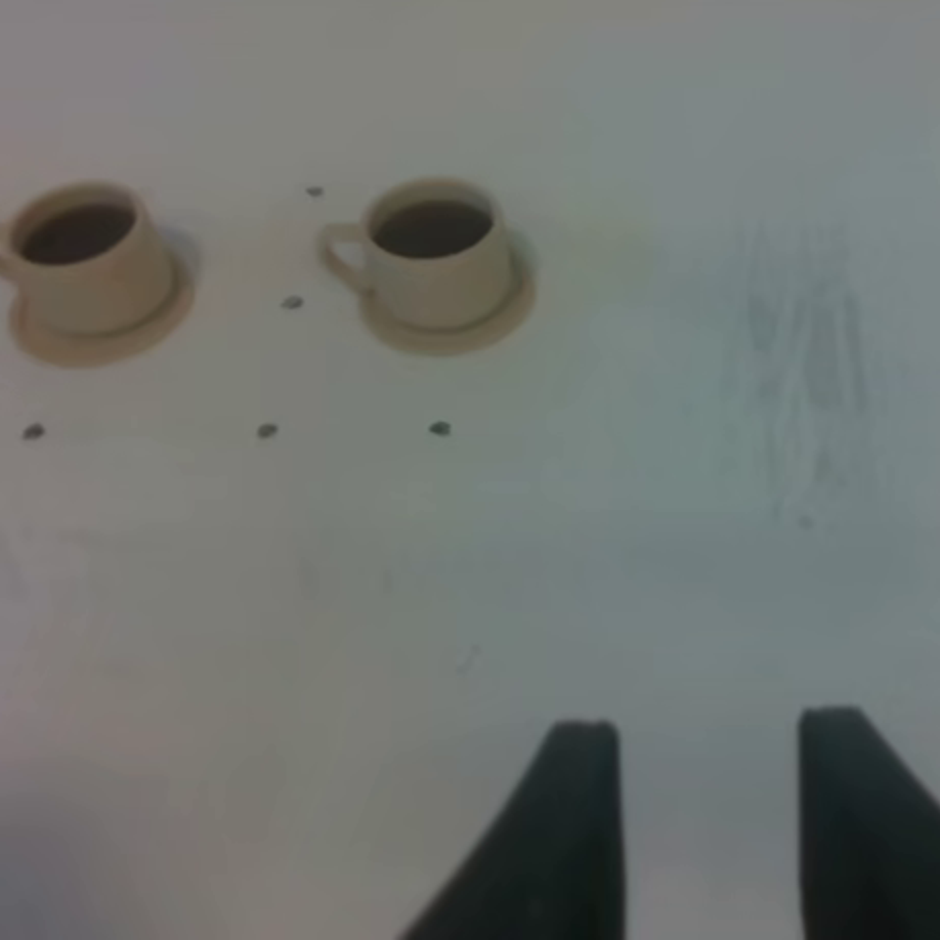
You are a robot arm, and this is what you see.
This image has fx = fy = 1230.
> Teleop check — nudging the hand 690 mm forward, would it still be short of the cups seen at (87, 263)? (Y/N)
N
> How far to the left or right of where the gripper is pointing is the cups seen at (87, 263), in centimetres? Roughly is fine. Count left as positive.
+22
